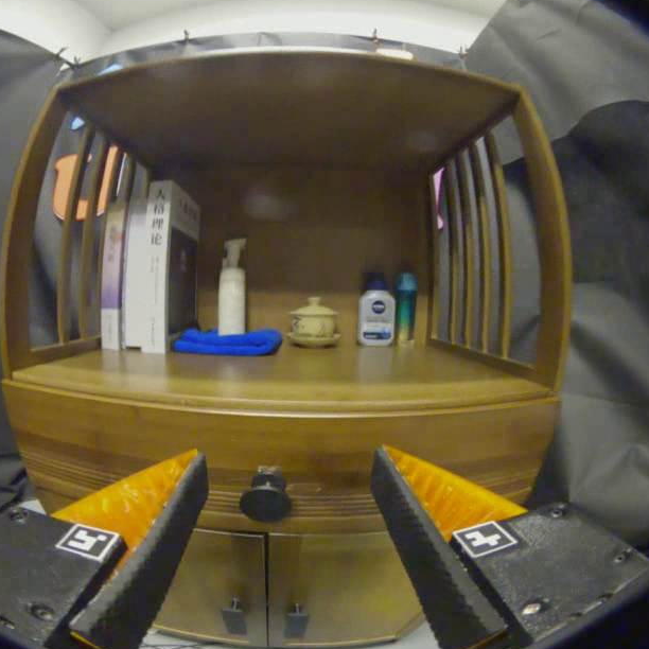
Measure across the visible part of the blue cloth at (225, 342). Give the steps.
Real span ~ 14.4 cm
Edge pixels: (174, 342), (280, 342)
Span in the image = 280 - 174 = 106 px
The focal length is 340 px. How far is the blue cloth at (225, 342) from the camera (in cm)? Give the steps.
Distance = focal length * real span / span in the image = 340 * 14.4 / 106 = 46.2 cm
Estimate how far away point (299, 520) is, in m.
0.249
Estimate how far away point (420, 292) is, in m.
0.583
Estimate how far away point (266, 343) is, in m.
0.449
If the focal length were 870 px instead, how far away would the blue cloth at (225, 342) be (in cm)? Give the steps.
Distance = focal length * real span / span in the image = 870 * 14.4 / 106 = 118.2 cm
